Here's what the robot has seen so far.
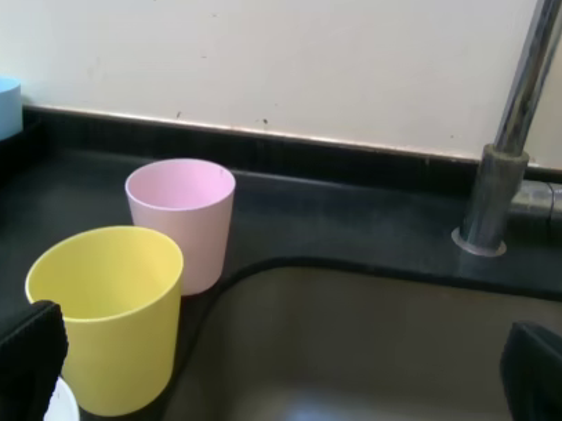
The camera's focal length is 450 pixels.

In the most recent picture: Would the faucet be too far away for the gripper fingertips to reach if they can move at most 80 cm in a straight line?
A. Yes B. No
B.
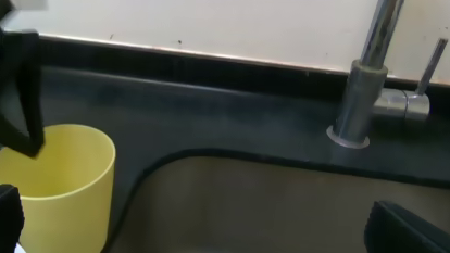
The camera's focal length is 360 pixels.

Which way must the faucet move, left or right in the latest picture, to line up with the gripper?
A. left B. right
A.
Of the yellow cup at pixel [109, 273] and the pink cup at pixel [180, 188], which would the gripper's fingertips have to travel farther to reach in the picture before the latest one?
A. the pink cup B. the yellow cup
A.
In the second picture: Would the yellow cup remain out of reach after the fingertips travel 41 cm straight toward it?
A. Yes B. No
B.
